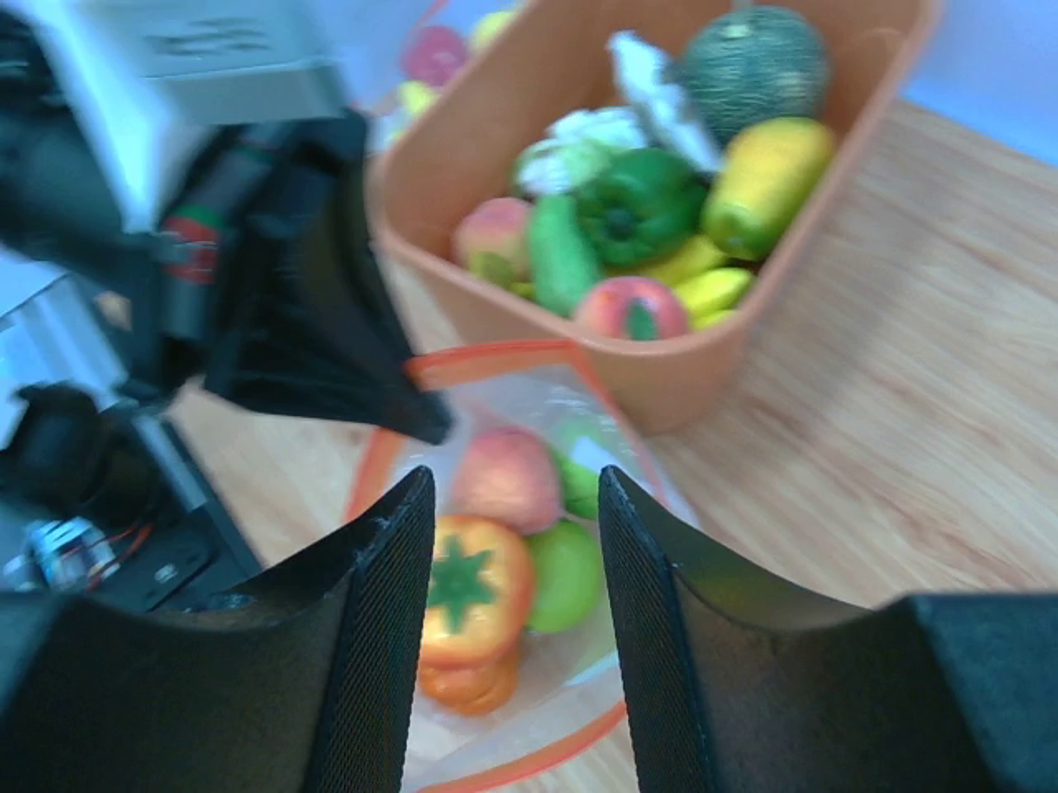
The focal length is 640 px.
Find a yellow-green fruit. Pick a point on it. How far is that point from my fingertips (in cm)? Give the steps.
Where the fingertips would meet: pixel (517, 481), depth: about 14.9 cm
Yellow-green fruit: pixel (777, 157), depth: about 38.3 cm
Forward = object depth - fingertip depth = 38.3 - 14.9 = 23.4 cm
Right of the fingertips: about 15.5 cm
Down from the fingertips: about -16.3 cm
Straight-line distance = sqrt(forward^2 + right^2 + down^2) = sqrt(23.4^2 + 15.5^2 + (-16.3)^2) = 32.5 cm
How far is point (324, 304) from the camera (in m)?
0.17
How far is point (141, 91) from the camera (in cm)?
11.2
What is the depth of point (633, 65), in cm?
47.2
